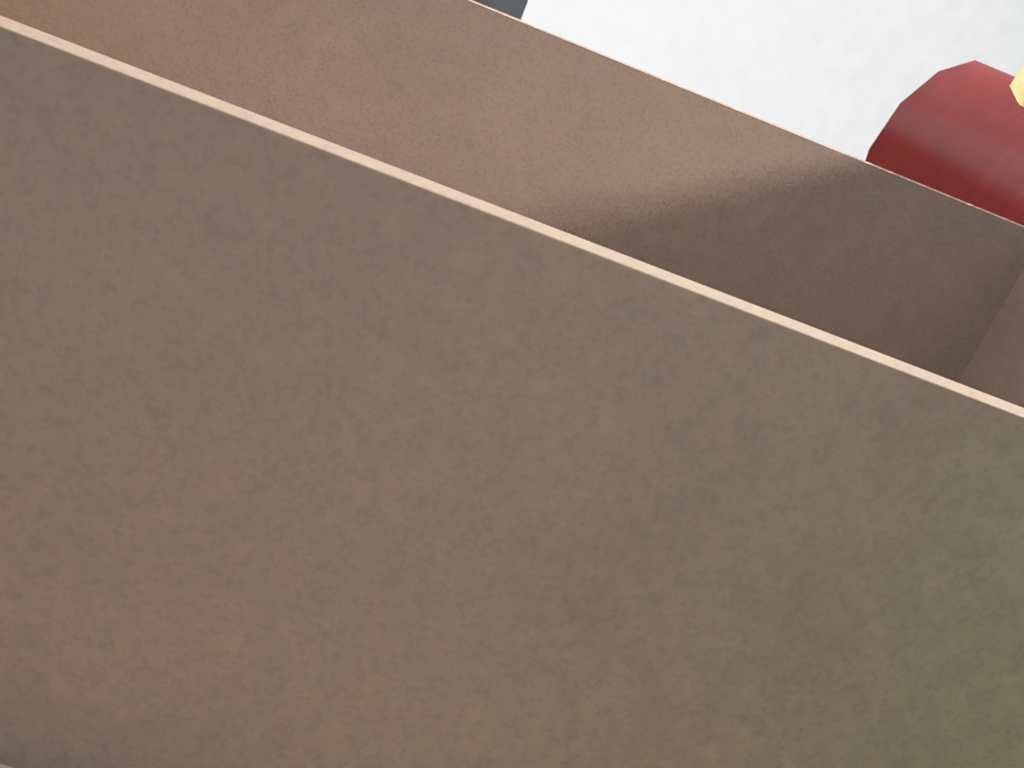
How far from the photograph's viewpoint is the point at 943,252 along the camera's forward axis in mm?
436

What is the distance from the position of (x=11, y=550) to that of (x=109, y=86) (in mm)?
76

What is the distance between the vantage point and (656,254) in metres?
0.44

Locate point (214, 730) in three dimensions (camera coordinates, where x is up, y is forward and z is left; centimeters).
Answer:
(-5.8, 20.4, 5.0)

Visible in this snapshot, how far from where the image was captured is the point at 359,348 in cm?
17.7

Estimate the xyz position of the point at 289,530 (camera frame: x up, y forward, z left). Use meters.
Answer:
(-0.023, 0.189, 0.035)

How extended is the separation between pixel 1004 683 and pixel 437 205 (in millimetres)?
122

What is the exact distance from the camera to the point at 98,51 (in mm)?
408

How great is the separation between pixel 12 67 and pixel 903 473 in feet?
0.46

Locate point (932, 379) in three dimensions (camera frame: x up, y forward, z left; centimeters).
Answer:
(0.1, 18.1, -6.3)

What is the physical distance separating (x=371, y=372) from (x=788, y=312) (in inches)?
11.58

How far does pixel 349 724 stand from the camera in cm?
20.3

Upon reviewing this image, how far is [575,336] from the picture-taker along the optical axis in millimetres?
176

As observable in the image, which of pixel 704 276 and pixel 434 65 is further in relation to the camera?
pixel 704 276

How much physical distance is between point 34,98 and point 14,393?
1.74 inches

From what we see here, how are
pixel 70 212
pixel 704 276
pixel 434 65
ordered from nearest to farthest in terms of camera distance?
pixel 70 212, pixel 434 65, pixel 704 276

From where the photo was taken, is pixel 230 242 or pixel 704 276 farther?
pixel 704 276

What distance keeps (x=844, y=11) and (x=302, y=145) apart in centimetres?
327.1

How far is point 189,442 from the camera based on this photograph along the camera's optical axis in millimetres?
183

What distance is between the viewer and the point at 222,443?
18.3 centimetres

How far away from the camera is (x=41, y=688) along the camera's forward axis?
20.0cm

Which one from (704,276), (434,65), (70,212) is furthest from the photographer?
(704,276)
